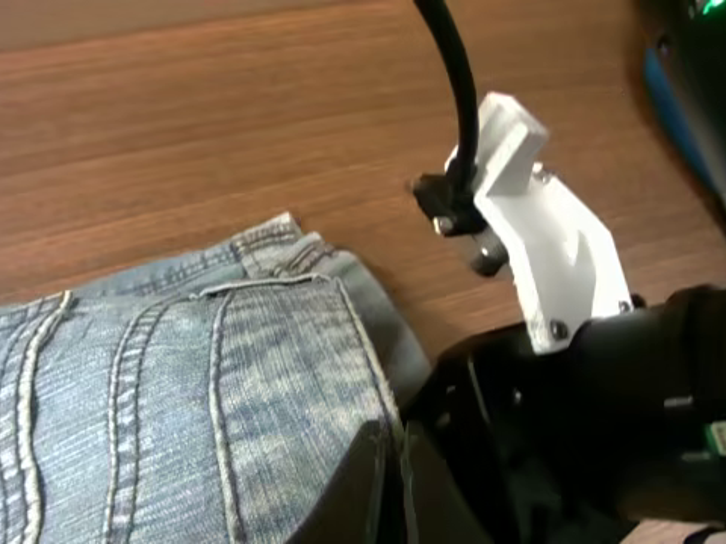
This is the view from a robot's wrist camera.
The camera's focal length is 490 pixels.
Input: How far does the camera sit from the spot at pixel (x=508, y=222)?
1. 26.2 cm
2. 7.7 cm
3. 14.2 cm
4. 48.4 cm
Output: 3.
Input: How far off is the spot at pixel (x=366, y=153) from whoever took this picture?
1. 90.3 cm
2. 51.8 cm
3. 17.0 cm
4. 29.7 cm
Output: 4.
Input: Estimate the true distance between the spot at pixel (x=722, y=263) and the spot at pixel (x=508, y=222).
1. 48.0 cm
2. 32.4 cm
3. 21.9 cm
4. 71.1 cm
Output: 3.
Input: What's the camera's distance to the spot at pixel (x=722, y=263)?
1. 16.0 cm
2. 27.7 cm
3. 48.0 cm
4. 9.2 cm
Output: 2.
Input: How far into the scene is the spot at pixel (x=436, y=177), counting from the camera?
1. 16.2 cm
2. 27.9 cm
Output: 1.
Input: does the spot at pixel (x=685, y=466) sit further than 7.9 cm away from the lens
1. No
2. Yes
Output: 2.
